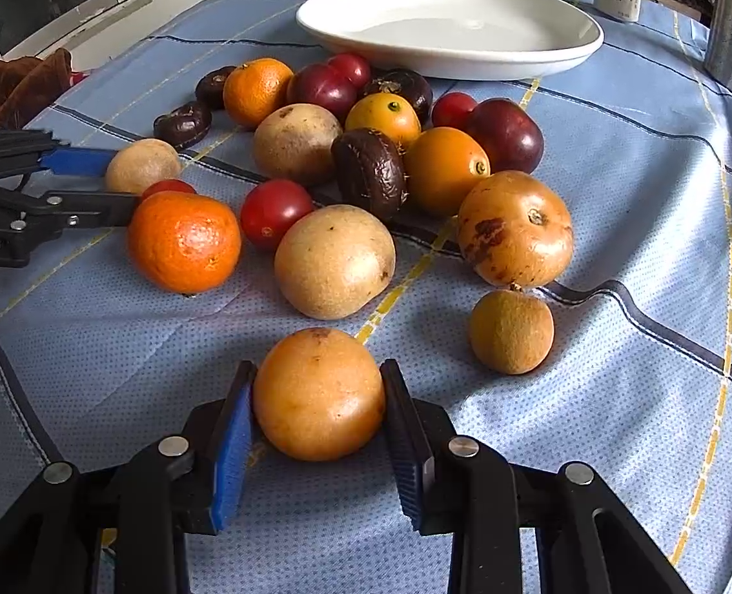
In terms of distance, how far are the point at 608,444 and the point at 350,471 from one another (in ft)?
0.286

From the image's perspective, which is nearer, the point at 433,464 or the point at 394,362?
the point at 433,464

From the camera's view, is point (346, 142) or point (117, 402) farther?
point (346, 142)

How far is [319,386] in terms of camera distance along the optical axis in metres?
0.101

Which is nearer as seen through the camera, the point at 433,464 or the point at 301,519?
the point at 433,464

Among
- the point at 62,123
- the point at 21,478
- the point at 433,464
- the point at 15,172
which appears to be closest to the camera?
the point at 433,464

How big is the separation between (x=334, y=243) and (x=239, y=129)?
0.503 ft

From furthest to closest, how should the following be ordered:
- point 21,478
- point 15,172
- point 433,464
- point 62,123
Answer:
point 62,123 > point 15,172 > point 21,478 > point 433,464

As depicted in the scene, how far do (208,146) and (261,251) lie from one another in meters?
0.114

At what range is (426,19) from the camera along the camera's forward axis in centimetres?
30.9

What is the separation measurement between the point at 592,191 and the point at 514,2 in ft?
0.912

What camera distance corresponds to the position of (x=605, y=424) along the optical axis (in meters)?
0.115

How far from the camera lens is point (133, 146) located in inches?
6.88

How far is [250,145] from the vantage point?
0.724 feet

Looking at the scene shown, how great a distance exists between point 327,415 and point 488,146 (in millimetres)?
133

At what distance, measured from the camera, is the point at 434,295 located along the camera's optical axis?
14.9 cm

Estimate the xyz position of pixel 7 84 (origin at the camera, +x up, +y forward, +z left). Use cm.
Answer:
(44.5, 48.6, 74.8)

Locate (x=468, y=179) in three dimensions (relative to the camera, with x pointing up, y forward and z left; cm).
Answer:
(4.5, 14.7, -4.1)

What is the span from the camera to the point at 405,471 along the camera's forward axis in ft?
0.269

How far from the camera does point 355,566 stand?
9.4 cm

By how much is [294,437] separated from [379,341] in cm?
5.1

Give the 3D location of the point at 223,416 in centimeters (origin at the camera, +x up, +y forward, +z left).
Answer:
(-2.9, 8.8, 3.3)

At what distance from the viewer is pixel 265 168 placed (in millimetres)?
179
